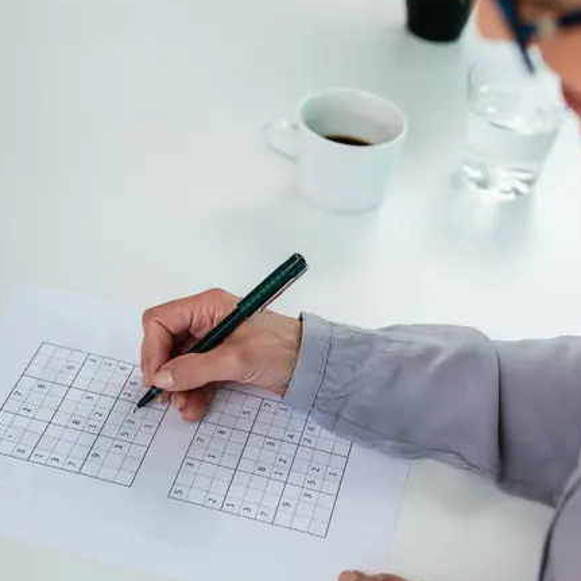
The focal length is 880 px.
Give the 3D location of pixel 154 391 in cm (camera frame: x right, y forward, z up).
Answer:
(-11, 73, -8)

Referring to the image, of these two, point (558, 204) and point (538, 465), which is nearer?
point (538, 465)

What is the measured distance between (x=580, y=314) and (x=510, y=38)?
18.4 inches

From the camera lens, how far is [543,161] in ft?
3.32

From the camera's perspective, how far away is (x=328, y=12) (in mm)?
1271

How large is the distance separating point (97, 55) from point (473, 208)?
1.70 feet

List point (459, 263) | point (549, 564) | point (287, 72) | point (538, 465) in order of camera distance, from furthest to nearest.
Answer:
1. point (287, 72)
2. point (459, 263)
3. point (538, 465)
4. point (549, 564)

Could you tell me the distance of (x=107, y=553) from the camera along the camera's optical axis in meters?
0.64

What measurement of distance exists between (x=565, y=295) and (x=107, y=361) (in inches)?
18.4

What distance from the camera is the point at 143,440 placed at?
2.34 ft

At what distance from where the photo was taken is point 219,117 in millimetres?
1061

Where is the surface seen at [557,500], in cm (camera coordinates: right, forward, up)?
(22, 71, -17)

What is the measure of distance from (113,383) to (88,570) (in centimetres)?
17

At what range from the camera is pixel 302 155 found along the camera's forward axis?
0.95m

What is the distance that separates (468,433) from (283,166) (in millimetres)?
415

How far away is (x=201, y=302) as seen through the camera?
30.0 inches

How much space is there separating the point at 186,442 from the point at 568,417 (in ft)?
1.06

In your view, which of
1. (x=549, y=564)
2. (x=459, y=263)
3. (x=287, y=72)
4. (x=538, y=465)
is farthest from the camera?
(x=287, y=72)

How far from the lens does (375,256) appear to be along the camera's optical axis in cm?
92

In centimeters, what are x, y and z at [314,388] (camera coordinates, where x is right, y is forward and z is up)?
(2, 74, -8)

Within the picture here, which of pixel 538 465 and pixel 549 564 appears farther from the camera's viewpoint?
pixel 538 465

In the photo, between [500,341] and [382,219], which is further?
[382,219]

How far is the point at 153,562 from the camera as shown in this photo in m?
0.64
